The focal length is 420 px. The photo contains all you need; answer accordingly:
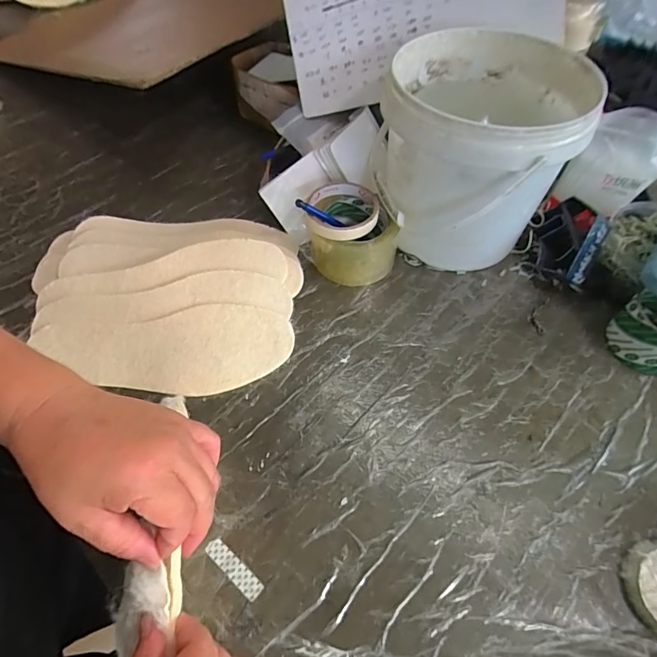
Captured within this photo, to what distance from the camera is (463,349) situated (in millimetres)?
472

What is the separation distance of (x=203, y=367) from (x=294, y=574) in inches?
8.40

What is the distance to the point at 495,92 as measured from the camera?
1.718 ft

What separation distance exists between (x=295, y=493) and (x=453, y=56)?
0.518 meters

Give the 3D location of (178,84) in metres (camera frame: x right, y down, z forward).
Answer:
(-0.265, -0.430, 0.748)

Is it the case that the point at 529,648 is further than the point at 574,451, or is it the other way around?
the point at 574,451

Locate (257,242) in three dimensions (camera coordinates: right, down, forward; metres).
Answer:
(-0.083, -0.100, 0.495)

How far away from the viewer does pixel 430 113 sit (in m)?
0.387

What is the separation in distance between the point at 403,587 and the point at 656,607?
188mm

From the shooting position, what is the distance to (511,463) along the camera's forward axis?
15.78 inches

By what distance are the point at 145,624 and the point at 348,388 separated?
25.9 cm

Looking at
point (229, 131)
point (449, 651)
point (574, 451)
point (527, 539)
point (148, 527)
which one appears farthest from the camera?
point (229, 131)

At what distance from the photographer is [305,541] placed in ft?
1.187

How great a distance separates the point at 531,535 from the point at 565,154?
0.344m

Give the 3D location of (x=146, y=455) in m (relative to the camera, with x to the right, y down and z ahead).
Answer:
(-0.102, 0.072, 0.239)

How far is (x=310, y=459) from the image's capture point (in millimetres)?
403

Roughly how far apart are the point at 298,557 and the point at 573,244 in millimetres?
470

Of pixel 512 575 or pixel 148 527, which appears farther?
pixel 512 575

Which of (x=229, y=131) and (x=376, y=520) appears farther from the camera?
(x=229, y=131)

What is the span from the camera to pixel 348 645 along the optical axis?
1.046 feet

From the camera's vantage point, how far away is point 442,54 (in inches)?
19.66

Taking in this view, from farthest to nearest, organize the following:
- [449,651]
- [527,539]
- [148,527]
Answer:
[527,539]
[449,651]
[148,527]

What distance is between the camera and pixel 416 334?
485 millimetres
